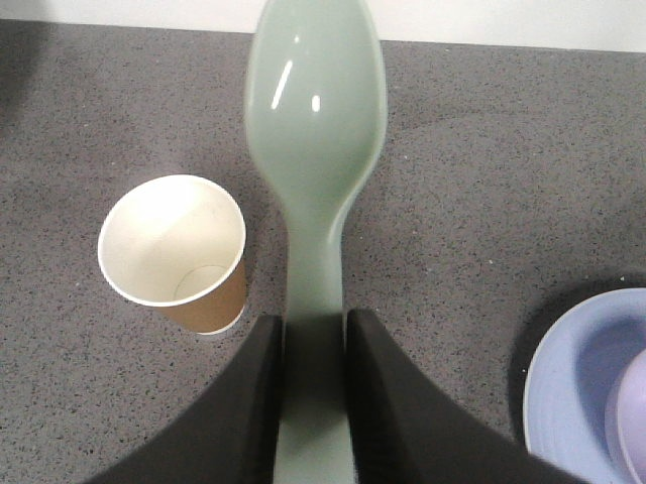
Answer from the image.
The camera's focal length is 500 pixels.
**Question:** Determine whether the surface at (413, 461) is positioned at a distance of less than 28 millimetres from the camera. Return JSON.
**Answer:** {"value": false}

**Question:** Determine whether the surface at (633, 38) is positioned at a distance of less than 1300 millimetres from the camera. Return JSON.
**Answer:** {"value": true}

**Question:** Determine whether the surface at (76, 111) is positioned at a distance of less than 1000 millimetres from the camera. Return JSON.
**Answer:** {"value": true}

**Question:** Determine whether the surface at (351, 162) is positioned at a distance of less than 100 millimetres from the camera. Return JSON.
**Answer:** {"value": false}

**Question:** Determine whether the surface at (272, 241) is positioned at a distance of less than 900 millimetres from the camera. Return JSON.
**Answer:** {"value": true}

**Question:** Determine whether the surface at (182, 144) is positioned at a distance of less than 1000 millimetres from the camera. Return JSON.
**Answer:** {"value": true}

